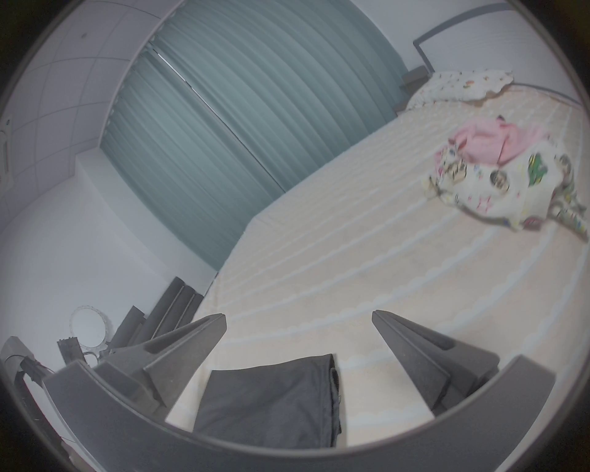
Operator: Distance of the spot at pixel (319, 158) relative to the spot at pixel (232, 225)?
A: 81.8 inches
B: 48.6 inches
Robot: B: 48.6 inches
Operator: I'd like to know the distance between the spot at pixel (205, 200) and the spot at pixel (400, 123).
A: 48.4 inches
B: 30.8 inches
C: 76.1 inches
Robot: C: 76.1 inches
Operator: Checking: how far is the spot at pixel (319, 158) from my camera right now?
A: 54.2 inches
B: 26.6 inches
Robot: A: 54.2 inches
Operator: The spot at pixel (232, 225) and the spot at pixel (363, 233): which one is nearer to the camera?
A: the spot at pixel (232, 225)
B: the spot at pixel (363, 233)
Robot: B: the spot at pixel (363, 233)
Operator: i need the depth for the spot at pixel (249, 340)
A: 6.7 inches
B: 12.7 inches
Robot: B: 12.7 inches
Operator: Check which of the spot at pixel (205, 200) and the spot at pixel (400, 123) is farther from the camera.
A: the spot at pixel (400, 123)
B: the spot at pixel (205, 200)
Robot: B: the spot at pixel (205, 200)
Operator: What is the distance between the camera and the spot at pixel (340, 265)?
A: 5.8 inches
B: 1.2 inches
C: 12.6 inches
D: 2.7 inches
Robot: C: 12.6 inches
